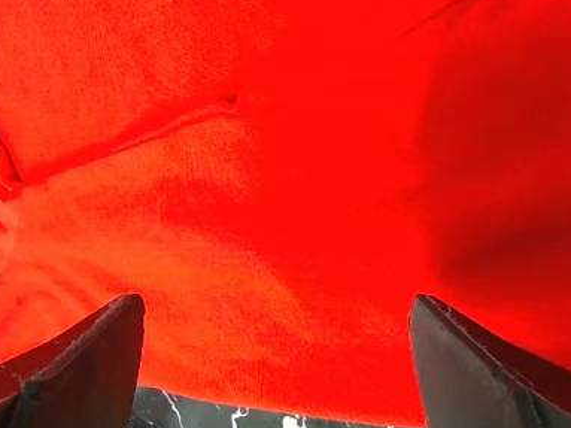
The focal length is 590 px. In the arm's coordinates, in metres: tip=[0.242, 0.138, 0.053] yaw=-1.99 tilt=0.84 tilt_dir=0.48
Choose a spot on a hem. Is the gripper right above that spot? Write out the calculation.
Hem: pixel (291, 363)
Spot straight below the gripper: (361, 260)
Offset right in the image ~ -0.025 m
Offset up in the image ~ -0.047 m
Image right, in the arm's axes = (cos(yaw), sin(yaw)) = (cos(-1.99), sin(-1.99)) = (-0.407, -0.913)
Image up, in the arm's axes = (-sin(yaw), cos(yaw)) = (0.913, -0.407)
Move = offset right * image right + offset up * image up = -0.025 * (-0.407, -0.913) + (-0.047) * (0.913, -0.407) = (-0.033, 0.042) m
Target = tip + move = (0.242, 0.138) + (-0.033, 0.042) = (0.209, 0.180) m
Length of the move = sqrt((-0.033)**2 + 0.042**2) = 0.053 m
Lined up (within 0.02 m)? 0.053 >= 0.02, so no
